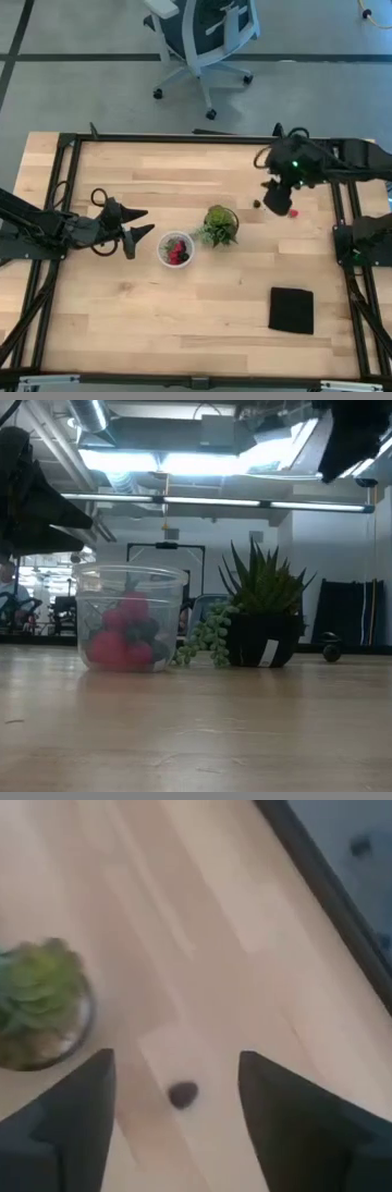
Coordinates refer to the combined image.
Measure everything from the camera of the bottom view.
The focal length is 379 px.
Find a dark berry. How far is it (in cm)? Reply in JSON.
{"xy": [181, 1094], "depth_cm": 34.6}
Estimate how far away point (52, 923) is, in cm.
38.1
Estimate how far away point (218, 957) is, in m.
0.385
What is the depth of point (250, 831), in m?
0.425
